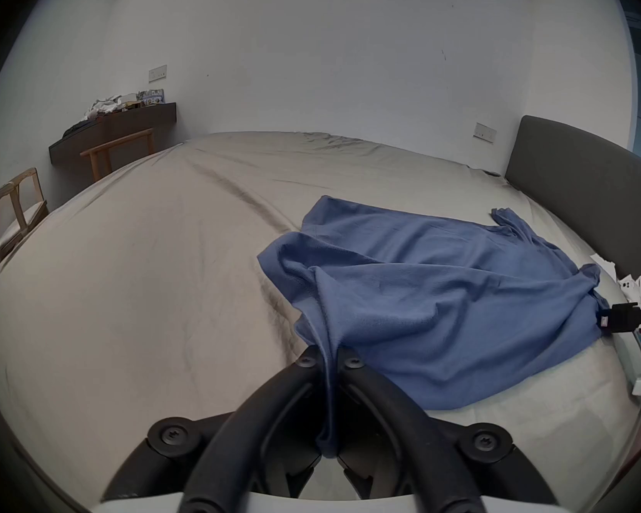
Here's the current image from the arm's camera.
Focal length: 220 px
In this image, the depth of the spot at pixel column 424, row 297 is roughly 191 mm.
The spot at pixel column 231, row 203 sits 357 mm from the camera.
The scene depth at the spot at pixel column 489, row 116 is 906 mm.
